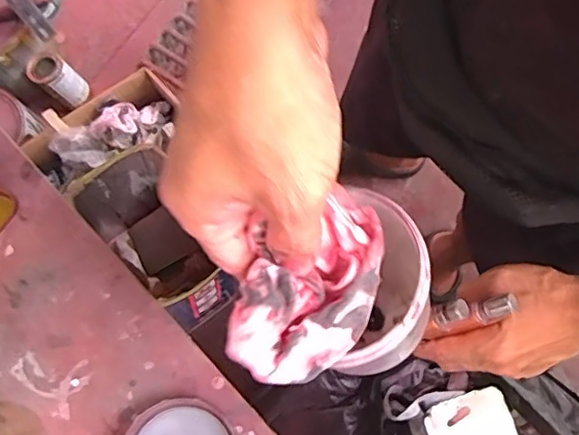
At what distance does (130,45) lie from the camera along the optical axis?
54.10 inches

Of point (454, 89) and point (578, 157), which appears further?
point (454, 89)

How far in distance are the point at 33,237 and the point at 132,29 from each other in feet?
3.011

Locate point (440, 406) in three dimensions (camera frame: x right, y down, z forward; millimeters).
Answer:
(181, 227, 690)

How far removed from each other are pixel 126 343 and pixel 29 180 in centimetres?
19.5

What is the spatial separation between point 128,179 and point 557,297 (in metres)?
0.505

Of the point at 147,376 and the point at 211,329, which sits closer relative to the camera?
the point at 147,376

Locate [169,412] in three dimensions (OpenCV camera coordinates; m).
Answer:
(-0.109, 0.179, 0.550)

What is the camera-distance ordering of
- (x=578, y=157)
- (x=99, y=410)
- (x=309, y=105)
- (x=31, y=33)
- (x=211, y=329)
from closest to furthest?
(x=309, y=105) < (x=578, y=157) < (x=99, y=410) < (x=211, y=329) < (x=31, y=33)

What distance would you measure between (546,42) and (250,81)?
0.160 metres

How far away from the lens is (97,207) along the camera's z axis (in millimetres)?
737

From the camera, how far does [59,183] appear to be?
1.139 m

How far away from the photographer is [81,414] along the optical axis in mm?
568

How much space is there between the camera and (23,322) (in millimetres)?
592

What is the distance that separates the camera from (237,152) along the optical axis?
22.2cm

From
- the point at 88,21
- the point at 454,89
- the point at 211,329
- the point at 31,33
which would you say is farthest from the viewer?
the point at 88,21

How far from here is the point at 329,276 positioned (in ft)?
1.004

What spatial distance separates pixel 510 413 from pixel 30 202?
0.586m

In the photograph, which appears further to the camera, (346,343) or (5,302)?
(5,302)

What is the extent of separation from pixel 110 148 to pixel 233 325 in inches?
34.77

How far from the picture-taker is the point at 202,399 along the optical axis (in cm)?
55.8

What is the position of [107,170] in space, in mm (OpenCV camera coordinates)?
(-203, -53, 678)

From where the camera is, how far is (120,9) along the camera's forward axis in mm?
1409
